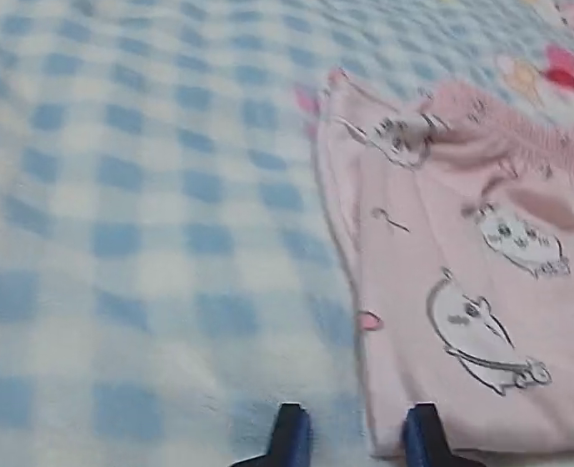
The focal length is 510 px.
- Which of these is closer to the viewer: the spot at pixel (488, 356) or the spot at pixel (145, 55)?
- The spot at pixel (488, 356)
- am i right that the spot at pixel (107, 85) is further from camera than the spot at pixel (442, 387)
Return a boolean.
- True
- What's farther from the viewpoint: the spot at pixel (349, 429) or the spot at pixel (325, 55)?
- The spot at pixel (325, 55)
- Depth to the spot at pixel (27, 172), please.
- 0.150 m
